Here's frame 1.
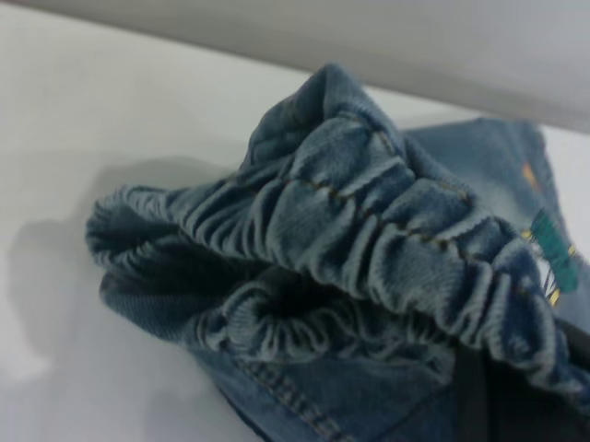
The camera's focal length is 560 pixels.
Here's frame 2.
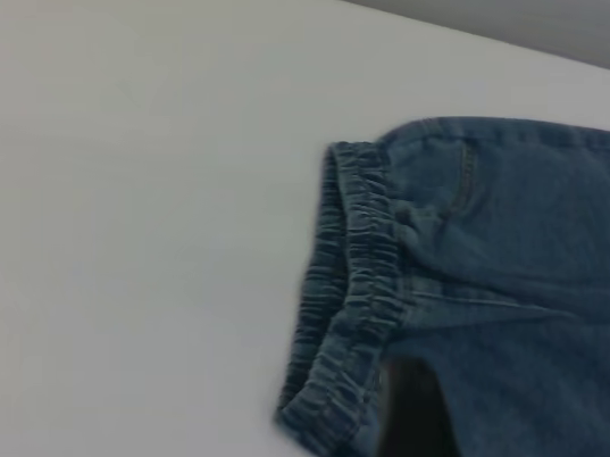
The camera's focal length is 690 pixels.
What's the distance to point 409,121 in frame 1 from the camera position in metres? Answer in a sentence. The depth at point 409,121 in frame 1 is 0.436 m.
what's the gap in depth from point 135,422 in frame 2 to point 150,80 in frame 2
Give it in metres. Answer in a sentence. Relative to the camera, point 150,80 in frame 2 is deeper than point 135,422 in frame 2 by 0.129 m.
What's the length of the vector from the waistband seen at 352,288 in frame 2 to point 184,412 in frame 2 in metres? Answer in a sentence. The real-world distance between the waistband seen at 352,288 in frame 2 and point 184,412 in frame 2 is approximately 0.141 m.
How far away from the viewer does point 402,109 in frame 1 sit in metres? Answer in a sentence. The distance from the camera to point 402,109 in frame 1 is 0.435 m.
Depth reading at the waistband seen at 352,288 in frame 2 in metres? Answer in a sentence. Seen from the camera, the waistband seen at 352,288 in frame 2 lies at a depth of 0.487 m.
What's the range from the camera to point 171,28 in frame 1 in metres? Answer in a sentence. In camera coordinates, point 171,28 in frame 1 has a depth of 0.354 m.
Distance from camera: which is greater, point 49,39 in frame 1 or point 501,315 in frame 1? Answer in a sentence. Between point 49,39 in frame 1 and point 501,315 in frame 1, the greater distance from the camera belongs to point 49,39 in frame 1.
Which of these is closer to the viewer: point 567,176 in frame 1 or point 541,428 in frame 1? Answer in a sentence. When point 567,176 in frame 1 and point 541,428 in frame 1 are compared by distance to the camera, the closer is point 541,428 in frame 1.
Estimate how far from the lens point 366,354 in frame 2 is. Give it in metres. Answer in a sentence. Point 366,354 in frame 2 is at a depth of 0.468 m.
